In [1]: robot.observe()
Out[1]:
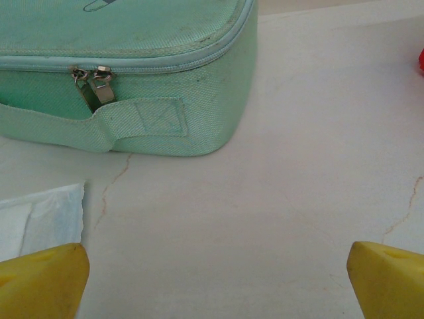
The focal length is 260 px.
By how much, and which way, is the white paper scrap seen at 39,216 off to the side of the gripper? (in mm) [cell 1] 125 mm to the left.
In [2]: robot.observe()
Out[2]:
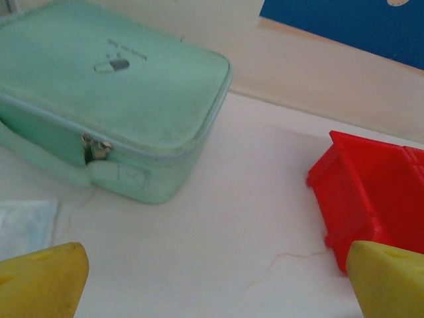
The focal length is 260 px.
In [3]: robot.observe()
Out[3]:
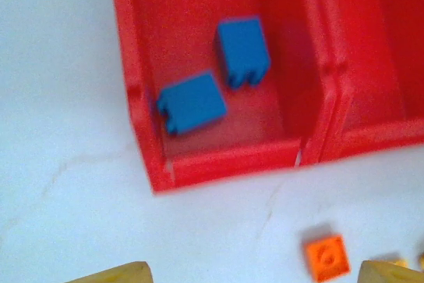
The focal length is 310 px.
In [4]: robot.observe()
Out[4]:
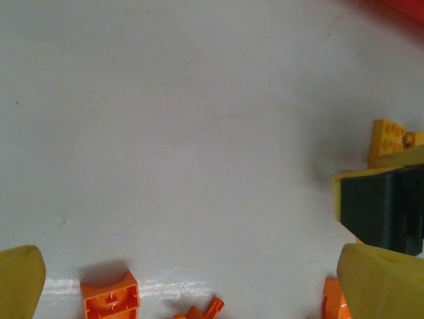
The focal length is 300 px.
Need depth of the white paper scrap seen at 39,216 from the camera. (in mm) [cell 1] 184 mm.
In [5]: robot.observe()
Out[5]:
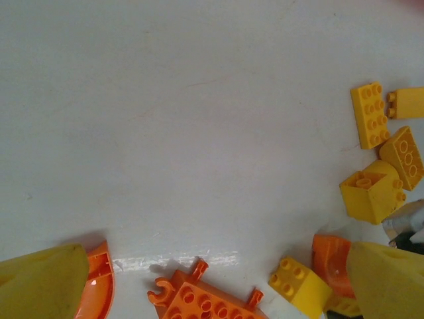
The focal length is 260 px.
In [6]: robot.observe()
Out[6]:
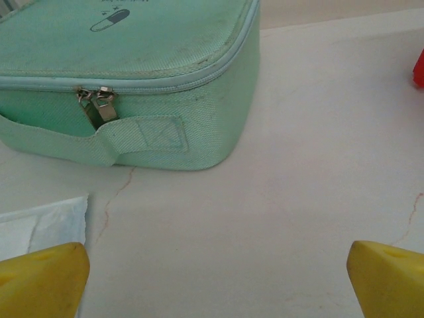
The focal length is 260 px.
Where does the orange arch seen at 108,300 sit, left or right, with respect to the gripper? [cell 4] Left.
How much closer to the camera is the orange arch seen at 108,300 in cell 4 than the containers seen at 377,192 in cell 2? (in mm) 204 mm.
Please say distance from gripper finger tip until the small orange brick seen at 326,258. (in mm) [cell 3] 171 mm.
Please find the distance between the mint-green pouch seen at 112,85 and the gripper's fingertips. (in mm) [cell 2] 228 mm.
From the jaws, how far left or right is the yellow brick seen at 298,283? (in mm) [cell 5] 68 mm to the right.
